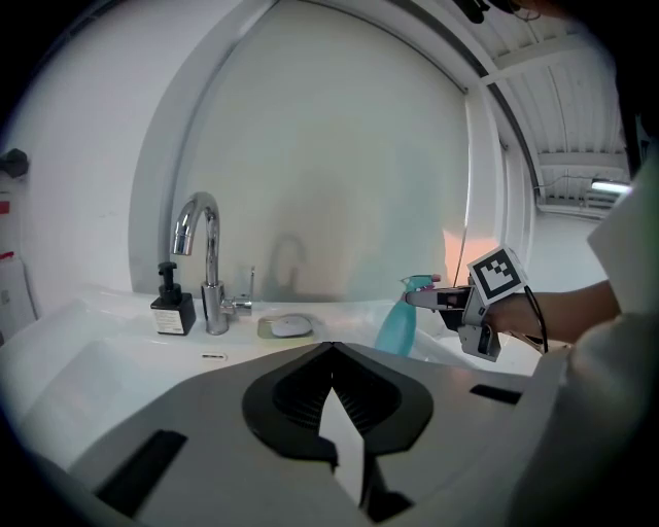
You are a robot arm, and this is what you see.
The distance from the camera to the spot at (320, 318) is 41 cm.
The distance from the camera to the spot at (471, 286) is 19 cm.
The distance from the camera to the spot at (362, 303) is 48 cm.
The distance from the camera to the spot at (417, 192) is 65 cm.
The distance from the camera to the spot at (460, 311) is 21 cm.
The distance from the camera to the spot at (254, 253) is 47 cm.
